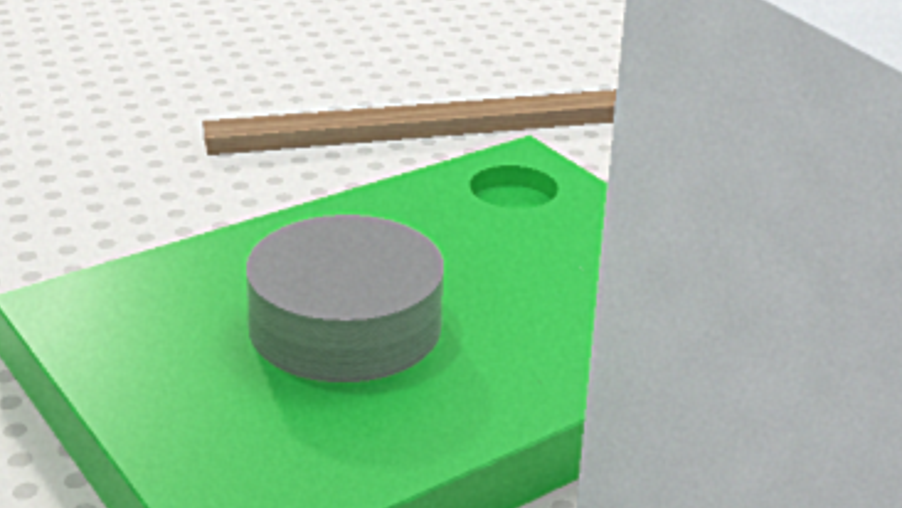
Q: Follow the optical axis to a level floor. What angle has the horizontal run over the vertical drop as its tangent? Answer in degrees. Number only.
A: 58
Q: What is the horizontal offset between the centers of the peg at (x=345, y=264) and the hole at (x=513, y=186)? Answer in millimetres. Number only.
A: 68
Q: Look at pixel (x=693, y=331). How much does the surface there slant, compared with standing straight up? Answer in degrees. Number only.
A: 0
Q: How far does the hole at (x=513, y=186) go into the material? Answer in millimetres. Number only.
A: 6
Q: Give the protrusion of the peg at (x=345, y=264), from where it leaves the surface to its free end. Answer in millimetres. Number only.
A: 14
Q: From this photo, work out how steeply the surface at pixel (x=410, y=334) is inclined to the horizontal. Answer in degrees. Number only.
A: 90
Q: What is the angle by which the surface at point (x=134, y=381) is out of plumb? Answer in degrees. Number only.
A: 90
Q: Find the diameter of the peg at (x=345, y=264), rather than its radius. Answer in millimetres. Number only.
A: 38
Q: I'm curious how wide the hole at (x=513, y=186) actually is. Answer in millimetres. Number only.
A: 21
